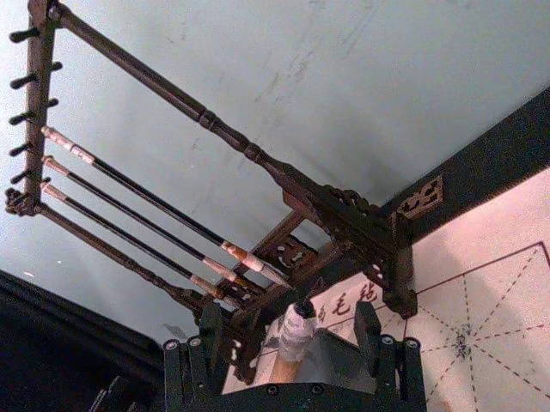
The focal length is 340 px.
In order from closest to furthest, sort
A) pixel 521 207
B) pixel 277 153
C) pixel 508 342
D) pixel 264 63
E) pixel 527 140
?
pixel 508 342 → pixel 521 207 → pixel 527 140 → pixel 264 63 → pixel 277 153

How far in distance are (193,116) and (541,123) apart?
9.99 inches

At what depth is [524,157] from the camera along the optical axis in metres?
0.239

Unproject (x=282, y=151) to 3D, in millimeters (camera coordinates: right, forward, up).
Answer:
(11, 385, 62)

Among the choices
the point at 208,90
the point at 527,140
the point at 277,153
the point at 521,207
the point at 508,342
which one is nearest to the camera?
the point at 508,342

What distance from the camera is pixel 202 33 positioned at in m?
0.317

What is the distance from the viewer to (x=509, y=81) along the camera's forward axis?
0.894 feet

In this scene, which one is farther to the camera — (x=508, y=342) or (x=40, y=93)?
(x=40, y=93)

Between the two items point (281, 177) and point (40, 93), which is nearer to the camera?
point (281, 177)

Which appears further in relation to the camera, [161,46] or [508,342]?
[161,46]

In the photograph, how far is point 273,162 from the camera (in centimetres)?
25.5

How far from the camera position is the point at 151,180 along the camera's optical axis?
483 millimetres

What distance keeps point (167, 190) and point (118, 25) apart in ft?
0.721

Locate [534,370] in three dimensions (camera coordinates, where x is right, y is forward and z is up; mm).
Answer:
(122, 157, -77)

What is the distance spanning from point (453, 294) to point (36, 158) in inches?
15.11

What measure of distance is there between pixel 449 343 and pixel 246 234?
1.117ft

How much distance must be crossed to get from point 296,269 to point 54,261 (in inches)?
27.63

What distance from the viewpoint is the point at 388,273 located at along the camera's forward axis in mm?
257

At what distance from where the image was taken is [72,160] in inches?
19.42

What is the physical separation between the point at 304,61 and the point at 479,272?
0.736 feet

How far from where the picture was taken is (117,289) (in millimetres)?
797

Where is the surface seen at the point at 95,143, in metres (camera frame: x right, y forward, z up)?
(-0.243, 0.462, 0.086)

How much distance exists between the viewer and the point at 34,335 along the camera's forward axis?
2.876ft
